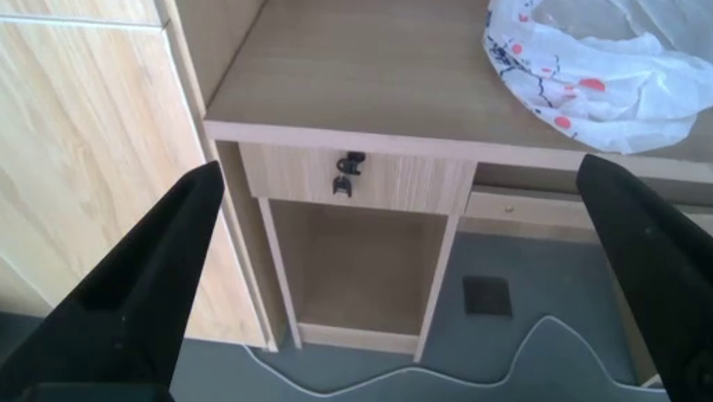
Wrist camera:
Operator: what depth is the surface at (480, 11) at
Give it in m.
Robot: approx. 0.686 m
Operator: what depth is the surface at (542, 127) at
Give it in m.
Robot: approx. 0.525 m
Operator: what depth is the surface at (359, 351) at
Give it in m.
Robot: approx. 1.054 m
